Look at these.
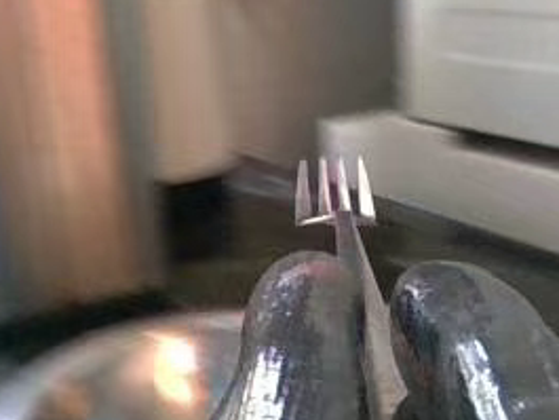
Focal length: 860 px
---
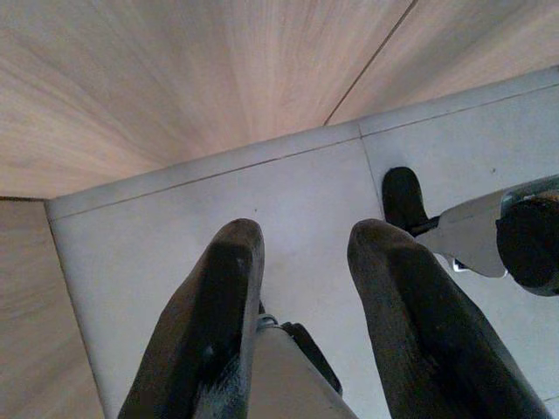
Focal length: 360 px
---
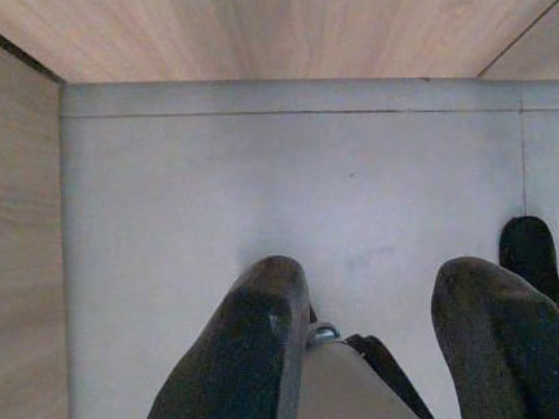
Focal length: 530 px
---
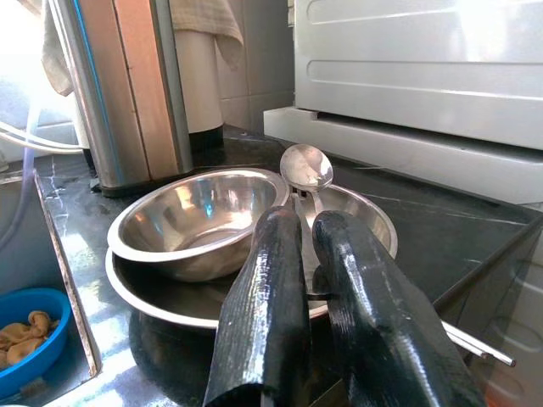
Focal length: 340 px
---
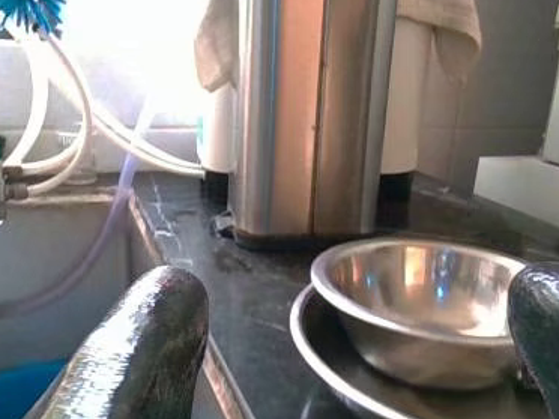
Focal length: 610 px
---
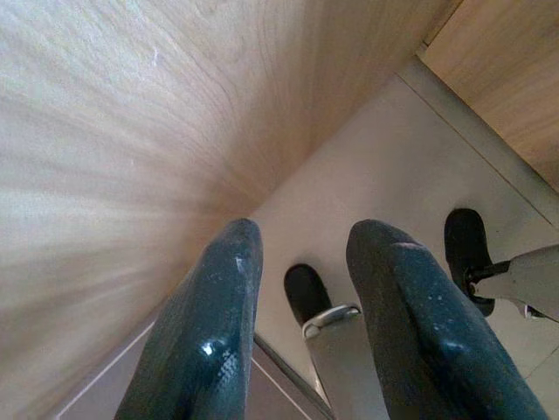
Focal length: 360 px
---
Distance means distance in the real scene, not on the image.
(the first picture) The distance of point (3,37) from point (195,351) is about 16.5cm.
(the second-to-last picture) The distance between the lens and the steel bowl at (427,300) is 29.2cm.
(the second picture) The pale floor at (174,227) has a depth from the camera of 61.7cm.
